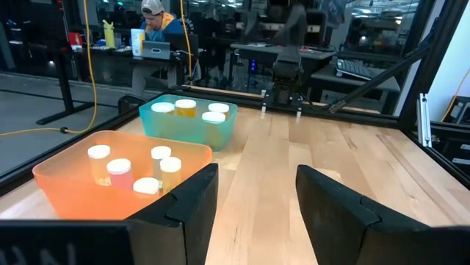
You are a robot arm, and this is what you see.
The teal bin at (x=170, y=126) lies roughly 0.390 meters from the fingertips.
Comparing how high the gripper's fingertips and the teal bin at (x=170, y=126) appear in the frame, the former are lower.
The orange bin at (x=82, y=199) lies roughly 0.246 meters from the fingertips.
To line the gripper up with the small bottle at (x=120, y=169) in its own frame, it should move 0.154 meters left and 0.084 meters down.
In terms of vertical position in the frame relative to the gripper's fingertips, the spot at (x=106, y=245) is further down.
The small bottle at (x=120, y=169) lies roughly 0.239 meters from the fingertips.
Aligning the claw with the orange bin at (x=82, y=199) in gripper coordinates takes 0.184 meters left and 0.103 meters down.
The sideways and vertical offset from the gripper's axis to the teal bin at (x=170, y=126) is 0.143 meters left and 0.089 meters down.
